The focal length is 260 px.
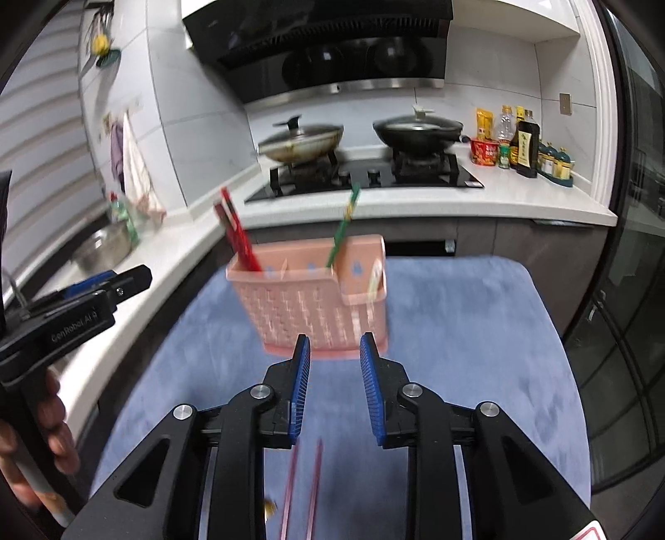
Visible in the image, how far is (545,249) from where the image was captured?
597 millimetres

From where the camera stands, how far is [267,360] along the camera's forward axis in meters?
0.359

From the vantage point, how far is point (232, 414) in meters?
0.066

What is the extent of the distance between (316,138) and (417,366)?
73.1 centimetres

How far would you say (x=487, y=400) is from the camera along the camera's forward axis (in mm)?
249

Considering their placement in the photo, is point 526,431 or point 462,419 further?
point 526,431

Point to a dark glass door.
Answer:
(632,291)

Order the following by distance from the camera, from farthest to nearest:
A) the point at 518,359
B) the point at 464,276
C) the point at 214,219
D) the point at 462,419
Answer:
the point at 214,219, the point at 464,276, the point at 518,359, the point at 462,419

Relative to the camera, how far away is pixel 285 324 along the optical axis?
0.322 meters

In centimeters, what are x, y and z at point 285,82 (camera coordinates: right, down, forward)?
(-20.0, -82.0, 82.4)

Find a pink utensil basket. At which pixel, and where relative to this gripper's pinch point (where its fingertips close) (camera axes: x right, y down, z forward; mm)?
[316, 308], offset (-21, -4, 163)

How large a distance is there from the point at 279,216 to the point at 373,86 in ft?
2.300

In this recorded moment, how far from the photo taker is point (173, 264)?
0.536m

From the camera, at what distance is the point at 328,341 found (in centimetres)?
33.0

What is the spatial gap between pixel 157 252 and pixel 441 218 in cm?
80.3

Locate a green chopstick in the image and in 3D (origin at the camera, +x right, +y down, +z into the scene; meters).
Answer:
(343,229), at (0.011, -0.058, 0.290)

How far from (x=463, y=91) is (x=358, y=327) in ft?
3.732

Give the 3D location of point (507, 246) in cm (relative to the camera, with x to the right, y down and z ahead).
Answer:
(50.9, -9.8, 62.8)

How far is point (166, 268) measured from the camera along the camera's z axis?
1.739 feet

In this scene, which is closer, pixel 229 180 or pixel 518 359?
pixel 518 359
